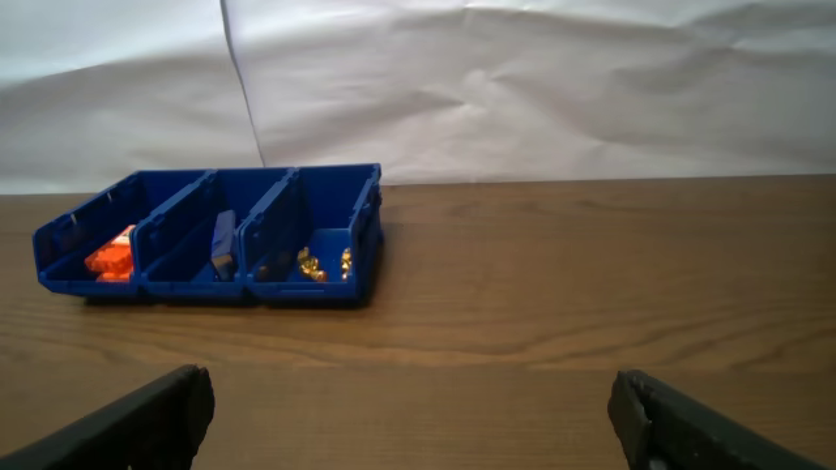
Prompt: Is the blue plastic compartment tray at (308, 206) sitting left or right of the fingertips?
Response: left

Prompt: depth of the blue plastic compartment tray
Response: ~49.7 cm

